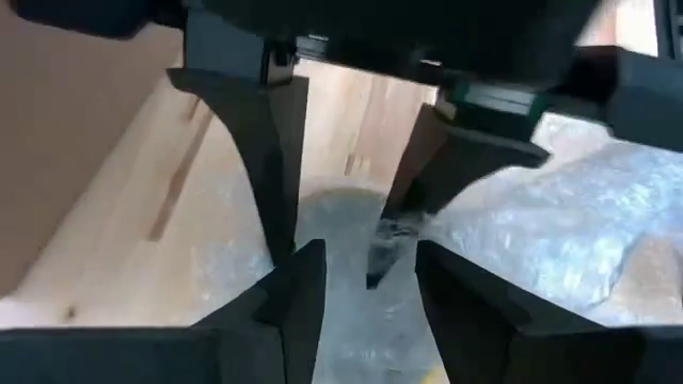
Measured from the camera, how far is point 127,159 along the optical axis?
0.895 feet

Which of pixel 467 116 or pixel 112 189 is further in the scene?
pixel 112 189

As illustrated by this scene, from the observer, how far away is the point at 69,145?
237 millimetres

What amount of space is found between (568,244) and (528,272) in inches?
1.25

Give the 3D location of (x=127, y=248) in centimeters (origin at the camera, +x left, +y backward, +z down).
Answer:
(15.7, -24.8, 3.8)

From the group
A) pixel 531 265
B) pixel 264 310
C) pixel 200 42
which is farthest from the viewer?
pixel 531 265

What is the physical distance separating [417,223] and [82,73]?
0.834ft

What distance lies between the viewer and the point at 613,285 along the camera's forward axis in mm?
211

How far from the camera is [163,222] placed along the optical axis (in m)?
0.26

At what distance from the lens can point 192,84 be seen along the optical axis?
0.10 m

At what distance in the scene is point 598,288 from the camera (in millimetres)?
211

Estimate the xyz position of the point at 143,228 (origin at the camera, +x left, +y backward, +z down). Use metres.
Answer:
(0.148, -0.253, 0.025)

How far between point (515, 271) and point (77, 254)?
302 mm

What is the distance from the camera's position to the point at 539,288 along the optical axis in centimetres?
21.3

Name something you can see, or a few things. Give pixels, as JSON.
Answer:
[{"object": "wrap", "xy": [342, 213]}]

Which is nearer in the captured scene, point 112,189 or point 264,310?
point 264,310

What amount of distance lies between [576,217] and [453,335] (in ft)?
0.62

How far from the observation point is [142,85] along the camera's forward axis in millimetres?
291
